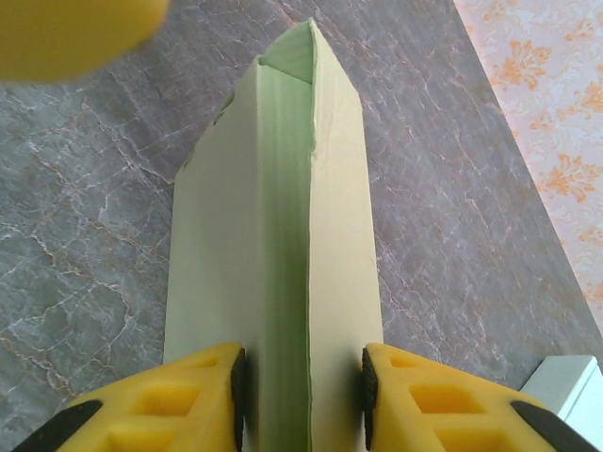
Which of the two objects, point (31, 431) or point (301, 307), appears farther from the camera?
point (31, 431)

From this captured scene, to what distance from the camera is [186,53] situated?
0.700 feet

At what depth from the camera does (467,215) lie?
0.34 metres

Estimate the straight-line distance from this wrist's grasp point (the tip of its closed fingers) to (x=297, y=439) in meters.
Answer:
0.02

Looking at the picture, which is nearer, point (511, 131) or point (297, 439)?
point (297, 439)

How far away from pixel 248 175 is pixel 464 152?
0.32 meters

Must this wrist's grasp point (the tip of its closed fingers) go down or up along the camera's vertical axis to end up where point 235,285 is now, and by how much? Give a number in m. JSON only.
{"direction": "up", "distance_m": 0.018}

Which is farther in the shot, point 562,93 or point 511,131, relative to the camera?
point 511,131

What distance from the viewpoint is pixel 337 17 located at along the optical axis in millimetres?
305

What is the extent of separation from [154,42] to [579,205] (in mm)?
466

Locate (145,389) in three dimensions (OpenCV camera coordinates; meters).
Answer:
(-0.030, 0.031, 0.068)

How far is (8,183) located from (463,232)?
0.32m

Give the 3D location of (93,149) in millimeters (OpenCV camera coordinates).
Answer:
(-99, -35, 172)

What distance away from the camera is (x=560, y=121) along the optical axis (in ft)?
1.36

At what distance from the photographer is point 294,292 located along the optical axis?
0.285 ft

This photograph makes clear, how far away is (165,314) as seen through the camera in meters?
0.17

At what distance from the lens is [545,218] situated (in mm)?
437

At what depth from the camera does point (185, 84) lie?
0.21 m

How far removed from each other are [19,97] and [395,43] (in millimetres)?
303

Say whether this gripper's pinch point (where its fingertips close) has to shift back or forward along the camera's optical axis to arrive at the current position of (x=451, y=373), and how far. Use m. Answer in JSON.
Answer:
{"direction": "back", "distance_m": 0.020}

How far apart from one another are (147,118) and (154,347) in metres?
0.11

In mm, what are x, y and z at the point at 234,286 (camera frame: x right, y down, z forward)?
(-20, 18, 103)

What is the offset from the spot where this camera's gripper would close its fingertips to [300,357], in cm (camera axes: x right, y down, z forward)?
(-0.2, -0.5, -1.1)

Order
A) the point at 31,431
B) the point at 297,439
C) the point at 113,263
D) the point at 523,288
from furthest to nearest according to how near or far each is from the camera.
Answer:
1. the point at 523,288
2. the point at 113,263
3. the point at 31,431
4. the point at 297,439

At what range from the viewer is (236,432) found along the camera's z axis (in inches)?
3.00

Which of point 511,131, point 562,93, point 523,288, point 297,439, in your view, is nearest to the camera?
point 297,439

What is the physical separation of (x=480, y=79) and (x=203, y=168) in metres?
0.41
